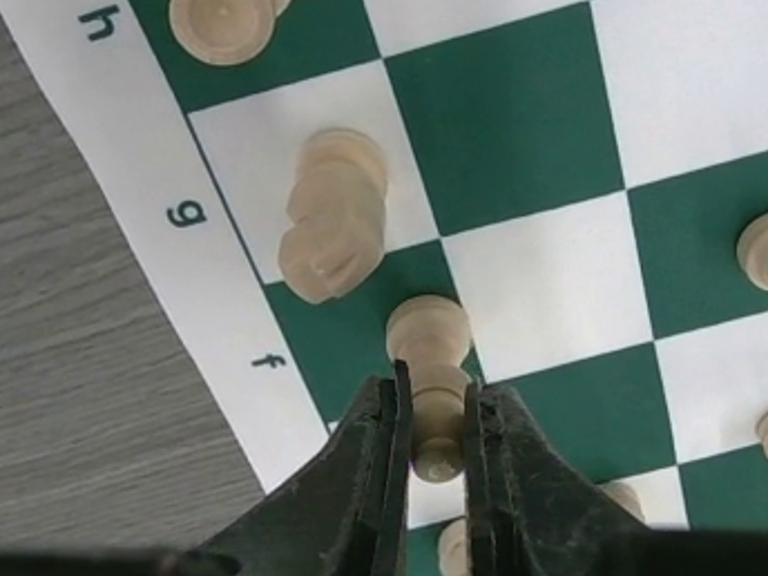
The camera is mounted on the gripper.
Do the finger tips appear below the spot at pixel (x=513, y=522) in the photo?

No.

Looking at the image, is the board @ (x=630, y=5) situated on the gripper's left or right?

Easy: right.

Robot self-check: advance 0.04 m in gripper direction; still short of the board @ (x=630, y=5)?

yes

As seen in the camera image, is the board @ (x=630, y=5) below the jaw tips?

No.

